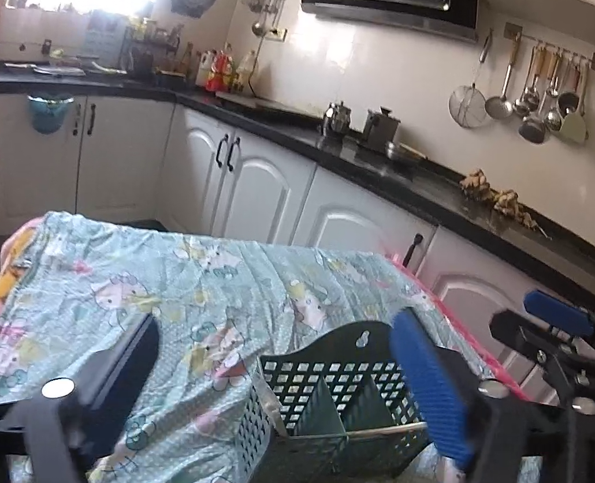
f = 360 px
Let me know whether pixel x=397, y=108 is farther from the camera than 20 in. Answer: yes
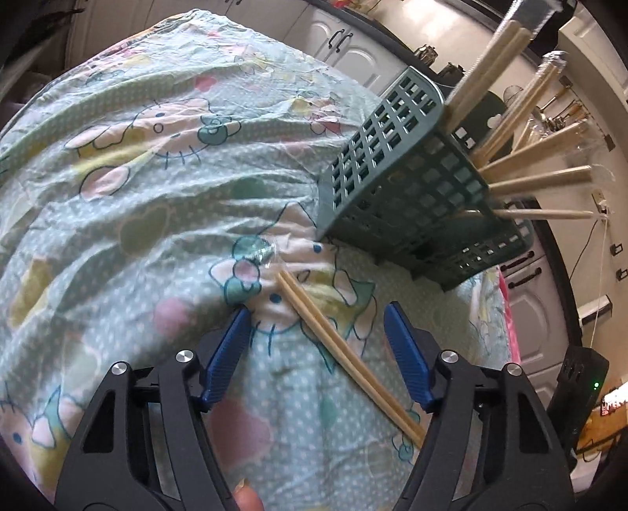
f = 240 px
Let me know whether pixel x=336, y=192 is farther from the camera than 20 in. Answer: no
